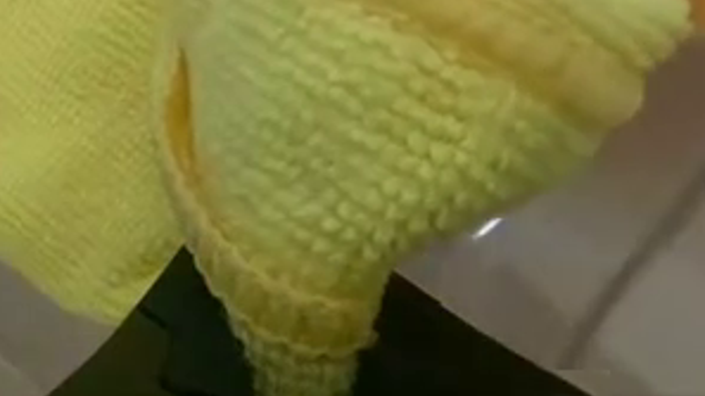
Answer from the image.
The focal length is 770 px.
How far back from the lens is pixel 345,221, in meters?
0.078m
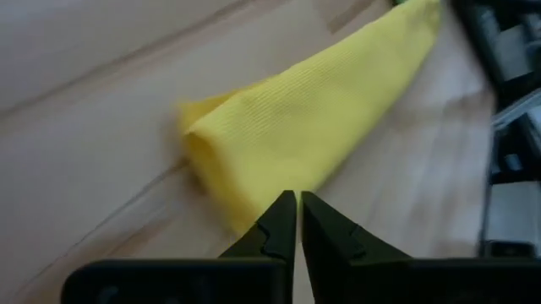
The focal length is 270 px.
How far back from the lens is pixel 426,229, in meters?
0.272m
